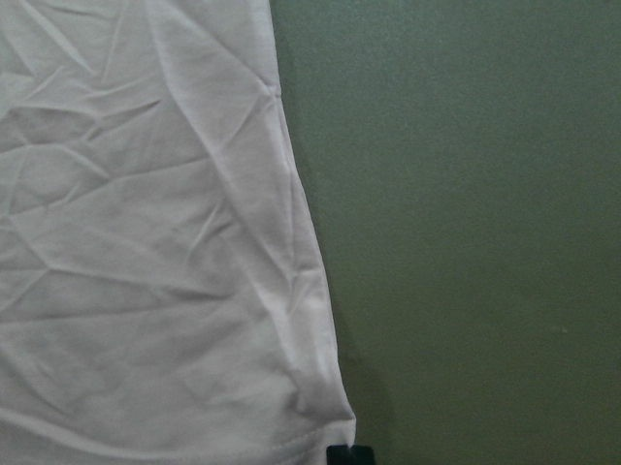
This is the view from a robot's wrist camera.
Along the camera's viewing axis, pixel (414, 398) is 15.8 cm out.
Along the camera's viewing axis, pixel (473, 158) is 16.8 cm out.
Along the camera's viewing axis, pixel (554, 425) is 15.5 cm out.
